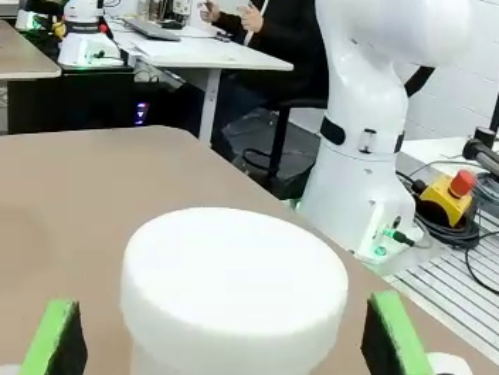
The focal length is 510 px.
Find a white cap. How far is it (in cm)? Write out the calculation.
Pixel: (233, 294)
Opposite edges: (123, 278), (342, 313)
Size in the image = √((342 − 123)² + (313 − 278)²) = 222 px
Physical size ≈ 4.7 cm
Depth = focal length × physical size / size in the image = 510 × 4.7 / 222 = 10.8 cm
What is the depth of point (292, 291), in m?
0.10
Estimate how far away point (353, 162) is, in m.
0.66
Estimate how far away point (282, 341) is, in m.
0.10
